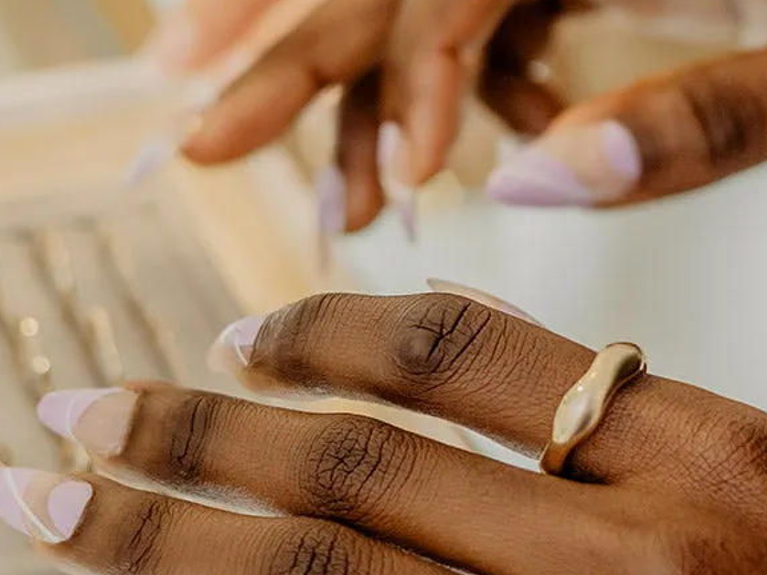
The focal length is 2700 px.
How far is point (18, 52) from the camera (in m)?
0.584
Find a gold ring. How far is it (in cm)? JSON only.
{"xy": [590, 402], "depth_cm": 36.4}
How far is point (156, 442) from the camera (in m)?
0.374
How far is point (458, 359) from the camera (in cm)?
37.2
